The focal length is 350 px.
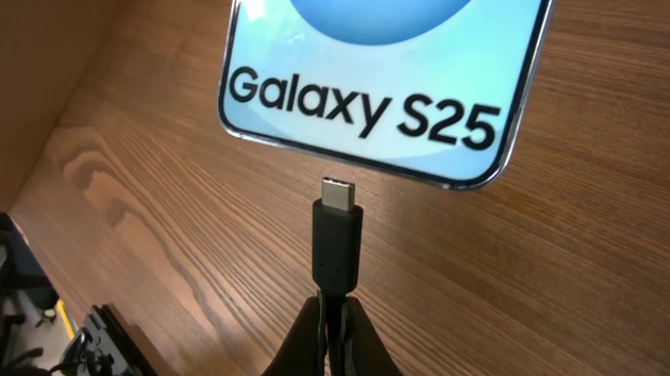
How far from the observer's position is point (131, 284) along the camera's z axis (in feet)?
1.51

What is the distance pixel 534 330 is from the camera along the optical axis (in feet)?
0.82

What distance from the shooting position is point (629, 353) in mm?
225

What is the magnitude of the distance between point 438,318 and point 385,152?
248 mm

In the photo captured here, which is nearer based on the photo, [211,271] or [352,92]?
[352,92]

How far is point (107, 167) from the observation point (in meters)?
0.55

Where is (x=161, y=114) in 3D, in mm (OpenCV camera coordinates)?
(-265, -113, 522)

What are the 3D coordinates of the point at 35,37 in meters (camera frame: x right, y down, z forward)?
(-0.529, -0.266, 0.601)

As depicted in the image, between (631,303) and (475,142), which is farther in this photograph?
(631,303)

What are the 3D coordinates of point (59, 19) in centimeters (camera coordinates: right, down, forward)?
(-49.9, -30.5, 61.4)

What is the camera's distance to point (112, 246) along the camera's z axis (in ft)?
1.63

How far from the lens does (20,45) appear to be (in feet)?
1.94

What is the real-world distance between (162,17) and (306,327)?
2.227ft

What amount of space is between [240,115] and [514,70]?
6.2cm

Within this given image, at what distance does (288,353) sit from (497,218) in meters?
0.26

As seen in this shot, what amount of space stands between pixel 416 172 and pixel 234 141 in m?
0.40

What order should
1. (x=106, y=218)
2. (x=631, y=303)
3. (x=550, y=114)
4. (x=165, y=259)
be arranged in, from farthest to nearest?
(x=106, y=218) > (x=165, y=259) > (x=550, y=114) > (x=631, y=303)

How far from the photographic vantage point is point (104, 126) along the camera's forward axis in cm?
58.8

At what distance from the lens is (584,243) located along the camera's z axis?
0.25m

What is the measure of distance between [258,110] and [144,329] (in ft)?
1.49

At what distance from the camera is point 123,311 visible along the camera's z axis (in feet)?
1.49

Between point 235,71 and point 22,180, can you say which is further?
point 22,180

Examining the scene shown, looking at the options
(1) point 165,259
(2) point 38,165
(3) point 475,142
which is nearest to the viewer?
(3) point 475,142
